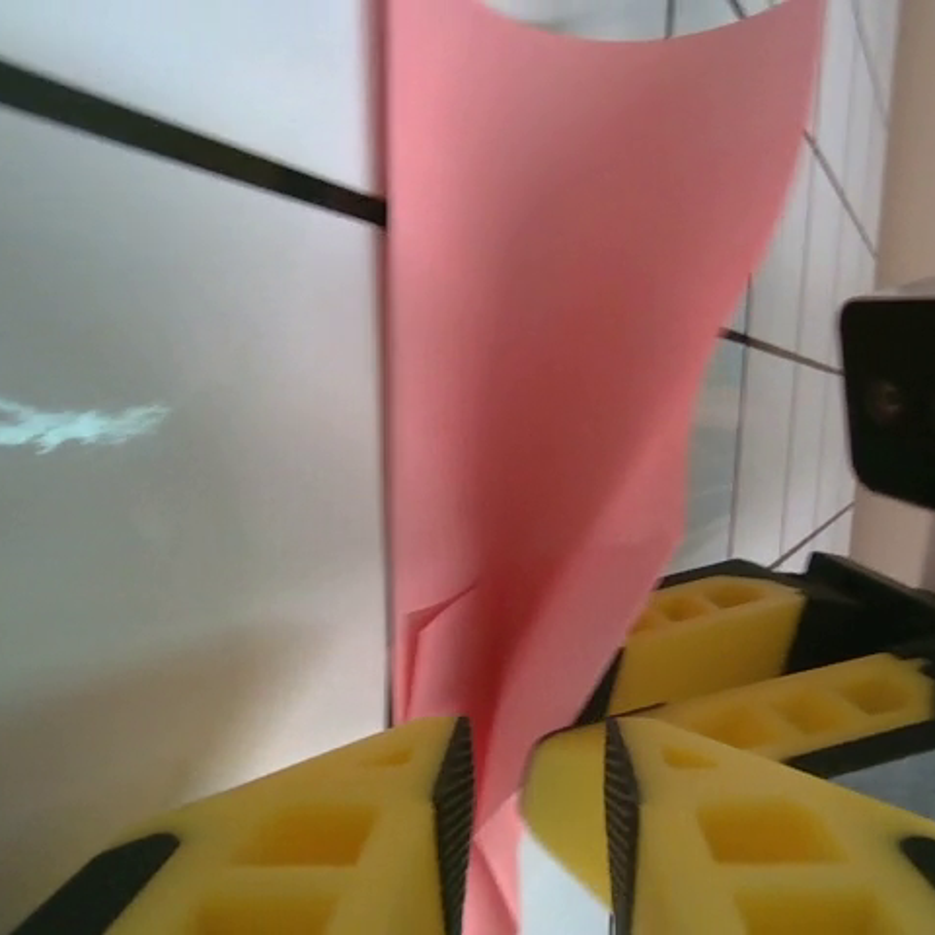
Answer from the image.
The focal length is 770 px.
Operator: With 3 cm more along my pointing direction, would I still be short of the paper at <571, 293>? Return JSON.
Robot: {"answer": true}
